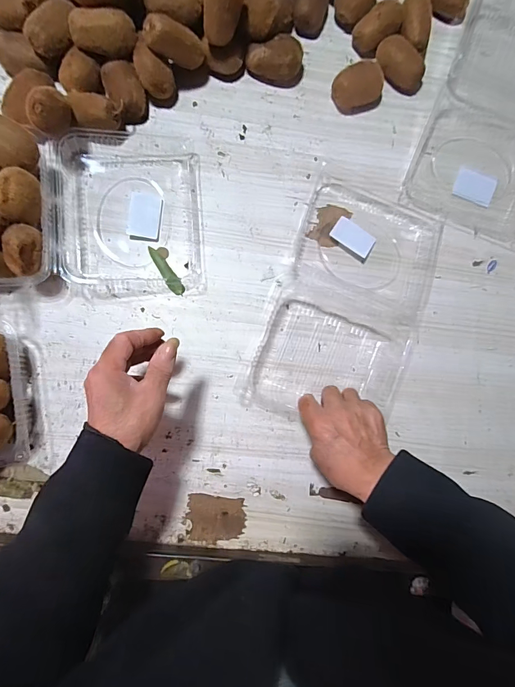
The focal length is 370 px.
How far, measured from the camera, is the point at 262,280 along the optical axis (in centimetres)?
51.8

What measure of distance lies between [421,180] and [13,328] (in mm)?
595

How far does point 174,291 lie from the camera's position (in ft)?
1.662

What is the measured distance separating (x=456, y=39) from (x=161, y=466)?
747 mm

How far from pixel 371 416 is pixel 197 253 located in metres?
0.307

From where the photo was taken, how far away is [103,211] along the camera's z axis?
0.507m

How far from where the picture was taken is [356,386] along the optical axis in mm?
515

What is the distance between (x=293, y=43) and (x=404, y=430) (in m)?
0.546

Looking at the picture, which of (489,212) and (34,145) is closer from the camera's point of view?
(34,145)

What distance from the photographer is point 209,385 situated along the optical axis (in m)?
0.506

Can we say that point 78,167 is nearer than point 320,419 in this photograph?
No

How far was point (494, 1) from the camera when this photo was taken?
55.3cm

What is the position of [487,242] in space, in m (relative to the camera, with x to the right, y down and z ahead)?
(0.332, -0.146, 0.542)

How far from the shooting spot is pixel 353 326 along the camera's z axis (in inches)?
20.59

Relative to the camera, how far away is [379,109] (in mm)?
550

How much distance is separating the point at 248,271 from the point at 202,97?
255mm

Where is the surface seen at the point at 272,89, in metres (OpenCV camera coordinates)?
(0.022, -0.360, 0.532)

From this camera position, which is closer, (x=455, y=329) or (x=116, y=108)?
(x=116, y=108)

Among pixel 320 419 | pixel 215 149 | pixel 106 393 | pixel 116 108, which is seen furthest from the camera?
pixel 215 149

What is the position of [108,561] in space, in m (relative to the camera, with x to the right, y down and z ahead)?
(-0.136, 0.199, 0.342)

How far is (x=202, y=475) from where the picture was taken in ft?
1.633

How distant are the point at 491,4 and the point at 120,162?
1.939ft

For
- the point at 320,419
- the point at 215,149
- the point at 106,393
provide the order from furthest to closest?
1. the point at 215,149
2. the point at 320,419
3. the point at 106,393
